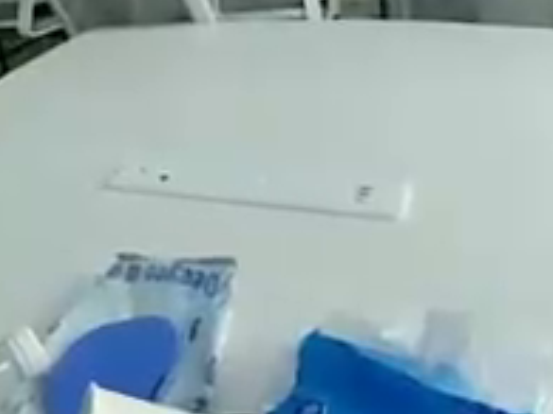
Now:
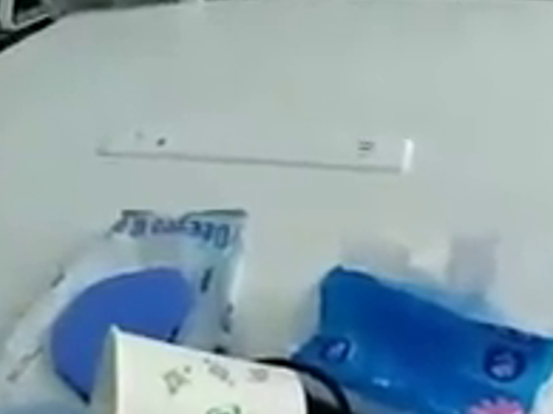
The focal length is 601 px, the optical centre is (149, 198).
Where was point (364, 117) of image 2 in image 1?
[365, 158]
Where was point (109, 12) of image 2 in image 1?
[123, 31]
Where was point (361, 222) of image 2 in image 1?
[350, 275]
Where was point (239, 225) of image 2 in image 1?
[229, 274]
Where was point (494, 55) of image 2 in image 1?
[503, 91]
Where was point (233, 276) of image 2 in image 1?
[220, 327]
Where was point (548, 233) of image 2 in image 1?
[538, 291]
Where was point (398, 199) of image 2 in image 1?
[391, 250]
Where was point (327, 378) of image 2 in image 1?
out of view
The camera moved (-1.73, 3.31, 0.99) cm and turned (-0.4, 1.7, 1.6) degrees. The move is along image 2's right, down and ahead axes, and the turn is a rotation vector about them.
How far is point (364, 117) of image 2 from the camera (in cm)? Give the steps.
Same point in image 1: (365, 158)
Lens distortion: too large to triangulate
Depth ≈ 60.8 cm
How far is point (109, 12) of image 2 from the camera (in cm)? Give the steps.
Same point in image 1: (123, 31)
Lens distortion: too large to triangulate
Depth ≈ 128.5 cm
